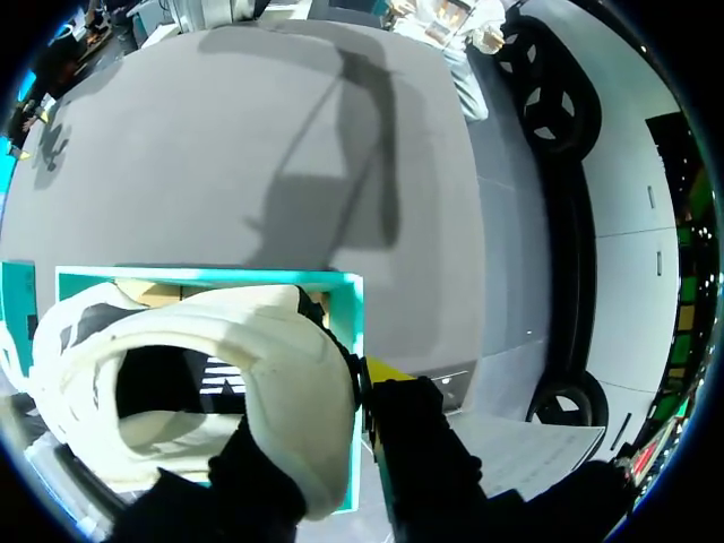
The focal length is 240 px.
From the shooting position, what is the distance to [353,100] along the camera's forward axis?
1.132 ft

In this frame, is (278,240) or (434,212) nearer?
(278,240)

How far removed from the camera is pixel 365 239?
1.123 feet

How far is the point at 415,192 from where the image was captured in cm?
36.6

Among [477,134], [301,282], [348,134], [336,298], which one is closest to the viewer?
[301,282]

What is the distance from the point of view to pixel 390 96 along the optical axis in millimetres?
363

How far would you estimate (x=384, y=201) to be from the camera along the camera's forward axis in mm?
351

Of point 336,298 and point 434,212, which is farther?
point 434,212

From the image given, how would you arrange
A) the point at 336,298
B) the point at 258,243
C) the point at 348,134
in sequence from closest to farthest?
1. the point at 336,298
2. the point at 258,243
3. the point at 348,134

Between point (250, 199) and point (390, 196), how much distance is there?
20.9 cm

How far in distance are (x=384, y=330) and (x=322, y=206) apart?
20.1 centimetres

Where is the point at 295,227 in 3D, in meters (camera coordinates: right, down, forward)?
(-0.080, -0.059, 0.319)

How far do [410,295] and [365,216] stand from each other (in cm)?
13.6

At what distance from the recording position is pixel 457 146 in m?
0.396

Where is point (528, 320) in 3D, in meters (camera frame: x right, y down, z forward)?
(1.345, 0.383, 1.452)

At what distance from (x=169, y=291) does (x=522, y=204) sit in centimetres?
203.3

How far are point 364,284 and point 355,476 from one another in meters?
0.254

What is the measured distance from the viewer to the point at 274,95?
0.312m

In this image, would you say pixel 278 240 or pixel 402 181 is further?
pixel 402 181

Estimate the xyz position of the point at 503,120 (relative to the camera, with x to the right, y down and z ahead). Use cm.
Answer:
(132.2, -132.5, 148.5)

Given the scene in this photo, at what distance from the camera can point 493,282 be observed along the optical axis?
134.5 centimetres

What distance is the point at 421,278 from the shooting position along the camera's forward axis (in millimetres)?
362

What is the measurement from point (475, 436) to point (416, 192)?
0.393 meters
